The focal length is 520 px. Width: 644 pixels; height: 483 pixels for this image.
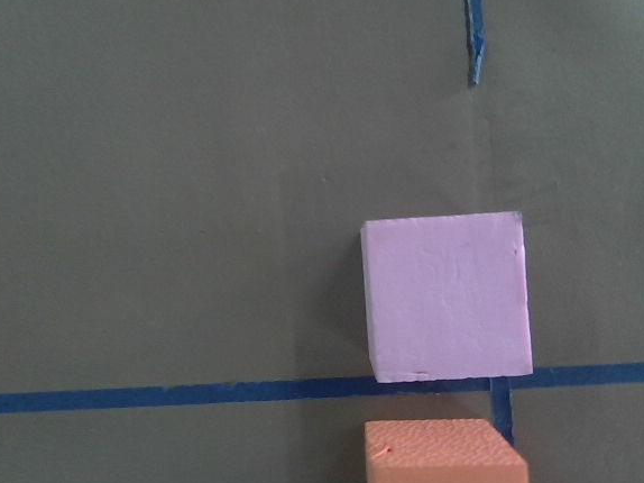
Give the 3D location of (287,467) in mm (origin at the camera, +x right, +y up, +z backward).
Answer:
(-17, -111, -256)

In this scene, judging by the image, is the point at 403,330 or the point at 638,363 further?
the point at 638,363

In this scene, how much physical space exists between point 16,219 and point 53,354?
7.1cm

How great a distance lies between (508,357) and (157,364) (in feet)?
0.547

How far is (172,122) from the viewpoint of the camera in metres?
0.265

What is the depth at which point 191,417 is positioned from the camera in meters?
0.259

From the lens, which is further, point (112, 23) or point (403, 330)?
point (112, 23)

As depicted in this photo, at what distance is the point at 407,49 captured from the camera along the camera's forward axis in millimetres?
261

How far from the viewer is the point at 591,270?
254mm

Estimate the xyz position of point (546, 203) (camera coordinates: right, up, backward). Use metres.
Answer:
(0.111, 0.019, -0.256)

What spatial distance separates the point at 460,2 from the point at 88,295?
0.783ft

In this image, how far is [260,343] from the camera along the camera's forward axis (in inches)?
10.19

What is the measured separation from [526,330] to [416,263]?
0.158 feet

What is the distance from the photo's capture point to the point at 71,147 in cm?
26.6

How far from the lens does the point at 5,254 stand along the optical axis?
0.266 m

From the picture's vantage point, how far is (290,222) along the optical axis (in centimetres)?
26.0

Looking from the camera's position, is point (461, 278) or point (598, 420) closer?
point (461, 278)

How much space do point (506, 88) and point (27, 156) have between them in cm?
24.5

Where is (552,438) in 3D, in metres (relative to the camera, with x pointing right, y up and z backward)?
(0.112, -0.095, -0.251)

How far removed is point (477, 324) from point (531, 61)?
0.472 ft

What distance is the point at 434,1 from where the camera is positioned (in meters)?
0.261
